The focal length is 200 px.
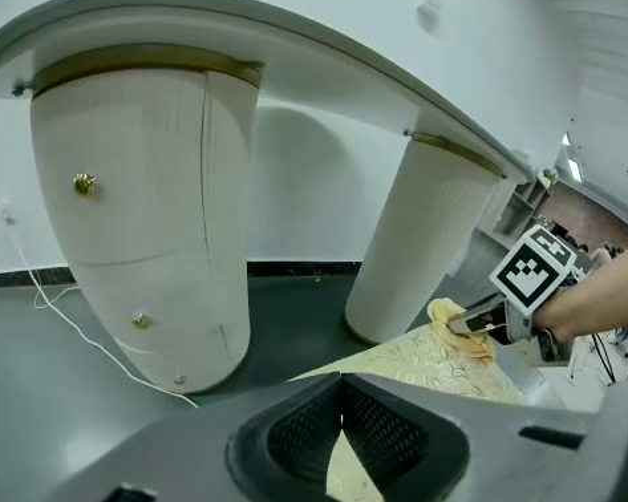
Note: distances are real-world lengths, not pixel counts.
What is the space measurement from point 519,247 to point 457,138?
28.9 cm

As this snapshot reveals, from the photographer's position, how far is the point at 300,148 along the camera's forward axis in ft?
2.359

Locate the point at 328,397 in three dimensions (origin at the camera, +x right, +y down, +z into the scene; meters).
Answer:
(0.006, 0.073, 0.083)

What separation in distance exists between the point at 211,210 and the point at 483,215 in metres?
1.625

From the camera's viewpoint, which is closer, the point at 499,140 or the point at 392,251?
the point at 499,140

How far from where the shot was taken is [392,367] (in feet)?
0.716

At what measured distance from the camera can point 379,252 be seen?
0.622m

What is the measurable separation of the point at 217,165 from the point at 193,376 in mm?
485

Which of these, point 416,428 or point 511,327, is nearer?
point 416,428

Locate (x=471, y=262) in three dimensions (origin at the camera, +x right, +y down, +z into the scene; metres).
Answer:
(1.187, 0.056, 1.246)

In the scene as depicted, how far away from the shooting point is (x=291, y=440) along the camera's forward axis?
0.058m

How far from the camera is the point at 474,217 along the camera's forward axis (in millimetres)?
448

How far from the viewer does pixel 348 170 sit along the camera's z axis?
80.7cm

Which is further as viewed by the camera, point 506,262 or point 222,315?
point 222,315

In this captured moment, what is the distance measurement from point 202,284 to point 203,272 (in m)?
0.025

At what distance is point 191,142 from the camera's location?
22.0 centimetres

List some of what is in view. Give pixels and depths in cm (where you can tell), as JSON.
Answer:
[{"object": "seat", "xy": [440, 364], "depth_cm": 22.5}, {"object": "white cable", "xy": [78, 331]}]

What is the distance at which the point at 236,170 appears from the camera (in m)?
0.323
